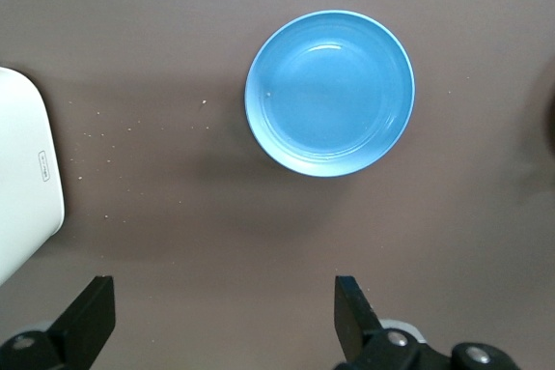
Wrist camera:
**Question:** is the gripper right of the white toaster
True or false?
**Answer:** true

**Question:** Measure the gap from the fingertips to the blue plate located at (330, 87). (in centimetres)
**Answer:** 33.6 cm

**Question:** How much more forward travel do the fingers need to be level with the white toaster, in centimetres?
**Answer:** 20.7 cm

